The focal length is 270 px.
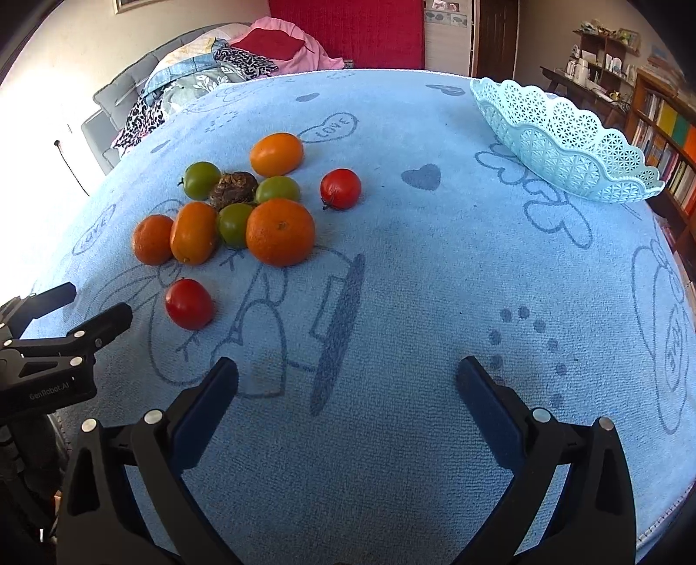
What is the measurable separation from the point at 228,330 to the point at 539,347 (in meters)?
0.17

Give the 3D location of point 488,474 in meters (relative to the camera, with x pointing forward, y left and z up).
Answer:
(0.082, -0.063, -0.083)

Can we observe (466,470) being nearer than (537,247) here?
Yes

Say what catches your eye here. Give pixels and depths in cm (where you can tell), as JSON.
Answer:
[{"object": "dark brown fruit", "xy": [232, 187], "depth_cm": 17.2}, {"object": "pale blue lace-pattern basket", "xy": [561, 144]}]

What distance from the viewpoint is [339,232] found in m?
0.16

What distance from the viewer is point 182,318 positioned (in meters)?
0.12

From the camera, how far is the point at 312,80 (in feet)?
1.23

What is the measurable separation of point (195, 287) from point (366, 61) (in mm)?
3218

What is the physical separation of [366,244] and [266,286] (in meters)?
0.06

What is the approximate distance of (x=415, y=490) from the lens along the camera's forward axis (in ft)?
0.28

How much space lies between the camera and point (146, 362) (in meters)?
0.13

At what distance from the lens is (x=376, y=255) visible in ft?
0.49

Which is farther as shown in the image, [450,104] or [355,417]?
[450,104]

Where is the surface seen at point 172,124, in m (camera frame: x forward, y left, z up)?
(0.351, 0.320, 0.298)

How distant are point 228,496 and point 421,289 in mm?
143

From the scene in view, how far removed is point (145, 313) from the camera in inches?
5.72

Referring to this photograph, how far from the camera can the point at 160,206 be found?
20.4 centimetres

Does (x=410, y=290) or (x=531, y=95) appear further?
(x=531, y=95)
